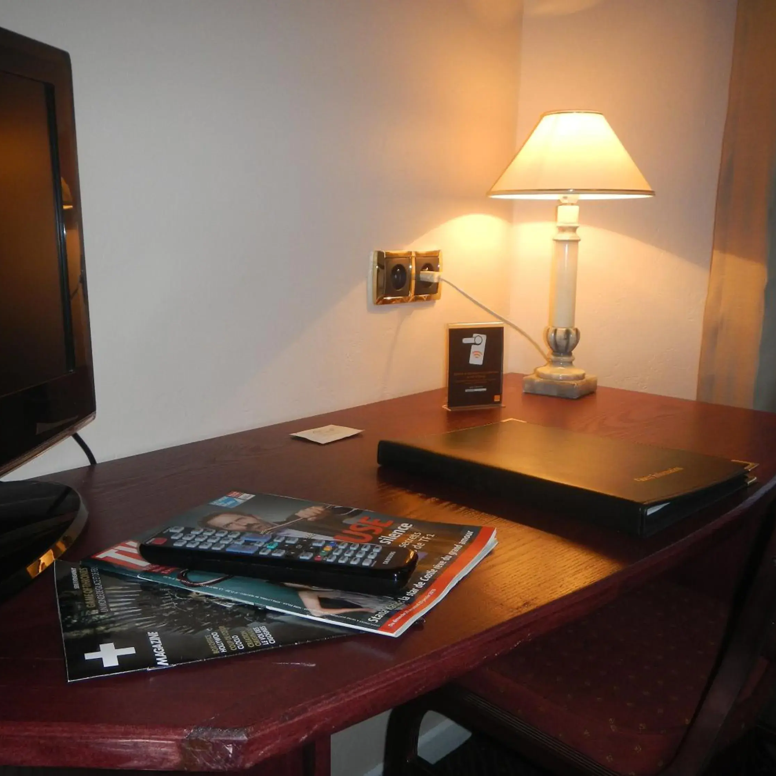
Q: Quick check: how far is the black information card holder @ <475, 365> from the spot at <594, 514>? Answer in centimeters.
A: 42.1 cm
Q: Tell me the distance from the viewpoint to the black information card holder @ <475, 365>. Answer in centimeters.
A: 118.5 cm
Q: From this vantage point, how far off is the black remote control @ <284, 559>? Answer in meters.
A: 0.677 m
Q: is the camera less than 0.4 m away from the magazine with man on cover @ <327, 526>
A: No
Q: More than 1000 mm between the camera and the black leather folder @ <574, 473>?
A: No
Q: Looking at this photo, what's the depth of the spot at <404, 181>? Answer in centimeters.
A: 126.6 cm
